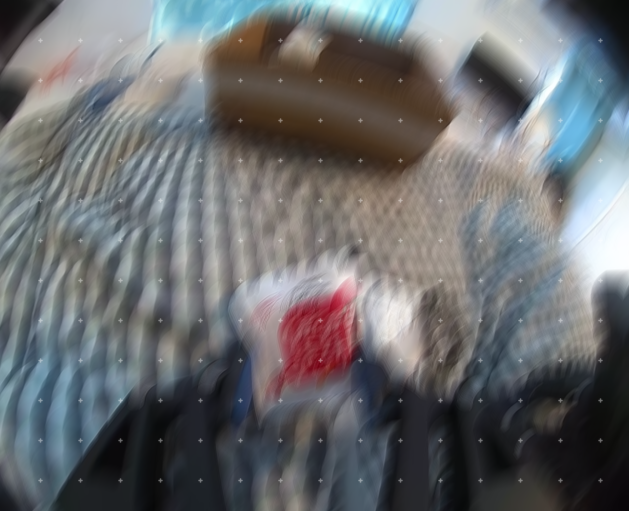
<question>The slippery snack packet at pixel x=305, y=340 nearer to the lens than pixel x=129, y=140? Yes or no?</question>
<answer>Yes</answer>
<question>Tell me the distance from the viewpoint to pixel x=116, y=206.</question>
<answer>14.2 cm</answer>
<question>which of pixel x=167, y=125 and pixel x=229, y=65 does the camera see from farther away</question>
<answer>Pixel x=167, y=125</answer>
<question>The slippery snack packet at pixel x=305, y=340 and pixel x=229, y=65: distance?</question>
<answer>24.4 cm</answer>
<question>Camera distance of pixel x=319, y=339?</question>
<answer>9.8 cm</answer>
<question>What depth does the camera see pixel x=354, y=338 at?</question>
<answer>9.9 cm</answer>
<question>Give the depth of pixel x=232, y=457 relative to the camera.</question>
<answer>8.1 cm</answer>
